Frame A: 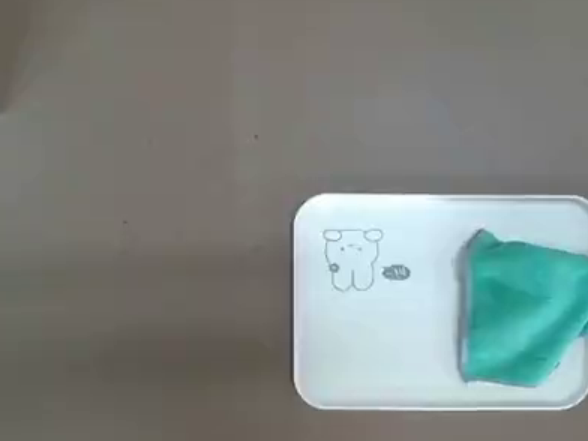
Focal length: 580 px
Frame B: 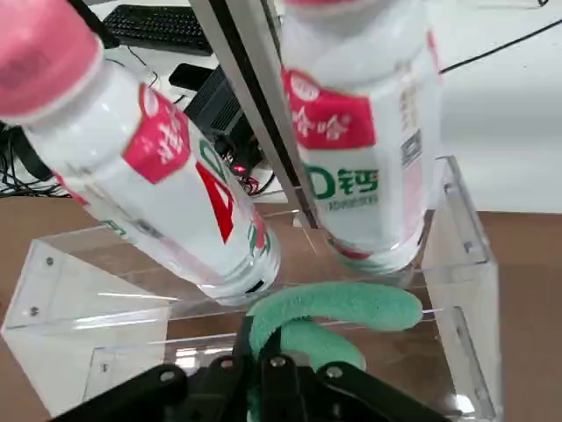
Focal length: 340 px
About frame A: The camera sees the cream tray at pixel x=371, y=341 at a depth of 23.0 inches.
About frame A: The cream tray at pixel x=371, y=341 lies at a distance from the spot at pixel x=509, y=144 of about 9.4 inches.
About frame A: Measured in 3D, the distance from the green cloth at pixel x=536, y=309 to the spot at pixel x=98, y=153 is 17.8 inches.
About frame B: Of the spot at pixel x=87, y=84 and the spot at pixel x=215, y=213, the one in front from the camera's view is the spot at pixel x=87, y=84.
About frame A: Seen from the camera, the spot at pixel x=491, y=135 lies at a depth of 22.3 inches.
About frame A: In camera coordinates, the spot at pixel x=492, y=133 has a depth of 22.3 inches.
